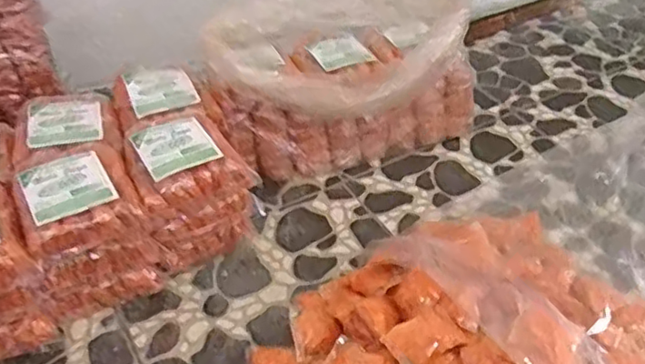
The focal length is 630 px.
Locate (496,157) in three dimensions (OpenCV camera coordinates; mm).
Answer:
(318, -44, 1124)

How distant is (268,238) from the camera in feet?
3.117

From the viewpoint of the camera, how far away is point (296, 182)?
1.089 meters

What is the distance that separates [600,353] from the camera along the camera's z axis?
658mm

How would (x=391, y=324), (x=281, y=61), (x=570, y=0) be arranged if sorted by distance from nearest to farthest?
1. (x=391, y=324)
2. (x=281, y=61)
3. (x=570, y=0)

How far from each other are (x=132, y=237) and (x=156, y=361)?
0.161m

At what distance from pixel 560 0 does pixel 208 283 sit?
1.190 meters

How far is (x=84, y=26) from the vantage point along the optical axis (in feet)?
4.104

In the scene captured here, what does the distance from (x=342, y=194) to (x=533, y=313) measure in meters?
0.423

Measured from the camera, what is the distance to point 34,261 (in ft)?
2.423

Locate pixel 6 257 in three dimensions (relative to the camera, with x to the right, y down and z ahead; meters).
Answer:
(-0.349, 0.084, 0.729)

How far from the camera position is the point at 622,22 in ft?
4.985

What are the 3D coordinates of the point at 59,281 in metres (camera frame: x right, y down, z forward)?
(-0.316, 0.121, 0.787)

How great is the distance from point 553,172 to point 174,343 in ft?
2.190

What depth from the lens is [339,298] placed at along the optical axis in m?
0.827

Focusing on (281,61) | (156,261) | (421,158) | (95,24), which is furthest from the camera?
(95,24)

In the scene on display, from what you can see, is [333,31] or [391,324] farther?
[333,31]

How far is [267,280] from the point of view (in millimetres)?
910

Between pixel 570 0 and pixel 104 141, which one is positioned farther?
pixel 570 0

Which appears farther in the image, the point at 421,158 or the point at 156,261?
the point at 421,158

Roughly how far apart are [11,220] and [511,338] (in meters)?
0.592

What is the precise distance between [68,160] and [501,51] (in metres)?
0.993

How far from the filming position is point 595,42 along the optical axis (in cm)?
143.9
